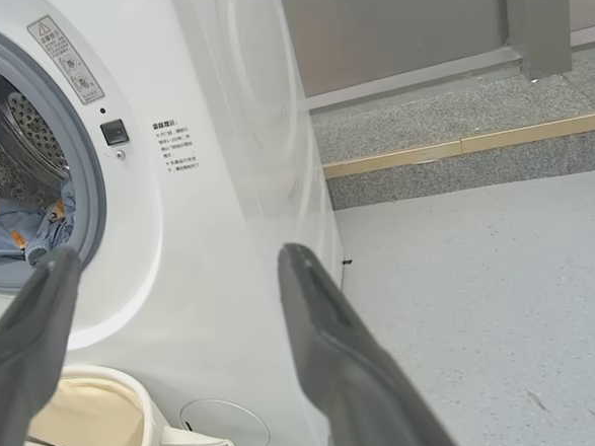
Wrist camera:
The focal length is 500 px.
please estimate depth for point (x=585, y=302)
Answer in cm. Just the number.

80.8

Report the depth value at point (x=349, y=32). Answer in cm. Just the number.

127.7

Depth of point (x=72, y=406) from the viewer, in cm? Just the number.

59.6

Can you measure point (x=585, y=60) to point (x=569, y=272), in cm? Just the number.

62.3

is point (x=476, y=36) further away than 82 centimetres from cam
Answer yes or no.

yes

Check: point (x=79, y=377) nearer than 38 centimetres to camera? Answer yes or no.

no

